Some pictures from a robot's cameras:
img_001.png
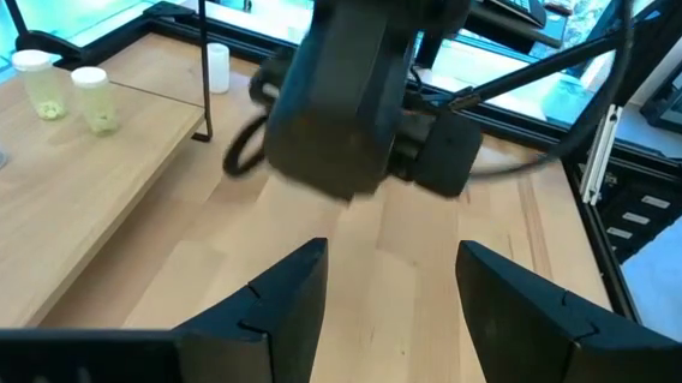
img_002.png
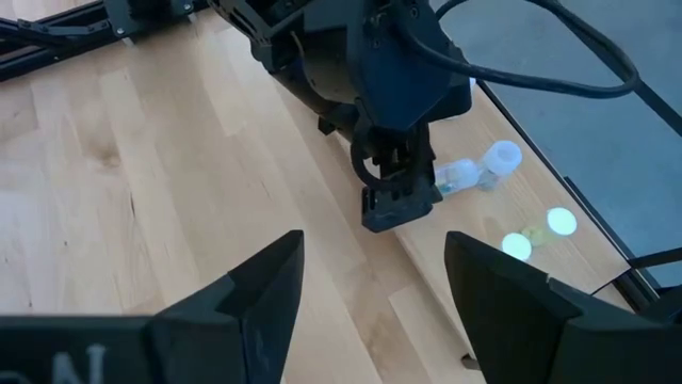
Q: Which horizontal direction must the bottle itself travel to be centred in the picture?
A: left
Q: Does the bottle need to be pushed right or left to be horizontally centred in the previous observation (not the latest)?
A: right
